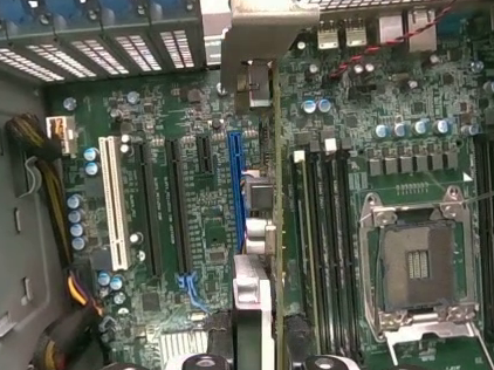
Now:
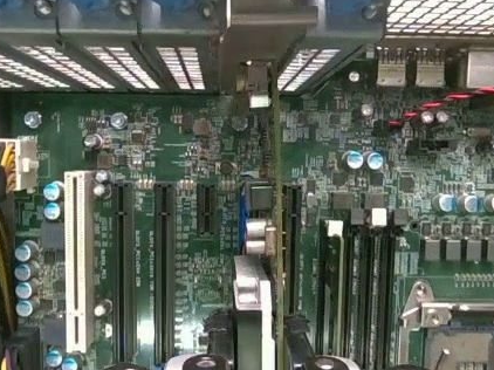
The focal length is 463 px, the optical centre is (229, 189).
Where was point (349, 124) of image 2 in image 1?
[303, 82]
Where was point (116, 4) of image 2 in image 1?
[135, 8]
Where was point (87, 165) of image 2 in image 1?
[113, 133]
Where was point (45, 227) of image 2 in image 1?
[87, 182]
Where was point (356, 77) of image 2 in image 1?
[303, 45]
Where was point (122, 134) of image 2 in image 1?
[136, 107]
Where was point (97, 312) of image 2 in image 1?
[133, 239]
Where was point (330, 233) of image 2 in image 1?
[296, 160]
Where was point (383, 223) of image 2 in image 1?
[334, 148]
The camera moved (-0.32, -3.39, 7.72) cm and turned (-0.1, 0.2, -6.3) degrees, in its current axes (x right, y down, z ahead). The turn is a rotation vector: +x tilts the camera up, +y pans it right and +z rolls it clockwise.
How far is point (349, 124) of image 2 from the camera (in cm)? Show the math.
Match in image 1: (303, 82)
Lens distortion: small
With the camera's turn undone = (303, 82) rotated by (0.1, -0.2, 6.3) degrees = (313, 90)
Shift in x = 313 - 349 = -36 px
Pixels from centre = 313 - 229 = 84 px
Depth = (focal length * move right - pixels from centre * move ahead) / shift = (463 * (-0.32) - 84 * 7.72) / (-36) = (-148.16 - 648.48) / (-36) = -796.64 / (-36) = 22.1 cm
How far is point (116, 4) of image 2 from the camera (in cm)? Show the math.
Match in image 1: (135, 8)
Lens distortion: small
With the camera's turn undone = (135, 8) rotated by (0.1, -0.2, 6.3) degrees = (154, -2)
Shift in x = 154 - 116 = 38 px
Pixels from centre = 154 - 229 = -75 px
Depth = (focal length * move right - pixels from centre * move ahead) / shift = (463 * (-0.32) - (-75) * 7.72) / 38 = (-148.16 - (-579)) / 38 = 430.84 / 38 = 11.3 cm
